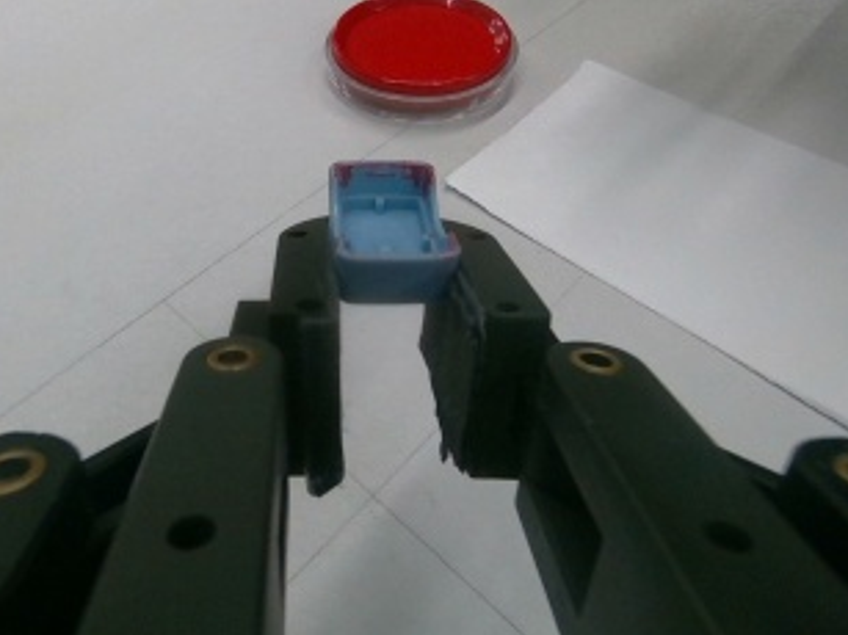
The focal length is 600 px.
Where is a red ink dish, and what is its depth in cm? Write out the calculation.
Pixel: (424, 51)
Endpoints: (330, 57), (512, 57)
Span in the image = 512 - 330 = 182 px
True span: about 7.3 cm
Depth = focal length * true span / span in the image = 600 * 7.3 / 182 = 24.1 cm
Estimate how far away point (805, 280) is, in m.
0.189
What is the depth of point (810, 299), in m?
0.185
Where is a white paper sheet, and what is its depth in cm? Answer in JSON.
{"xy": [760, 241], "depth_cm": 19.9}
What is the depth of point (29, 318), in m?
0.190
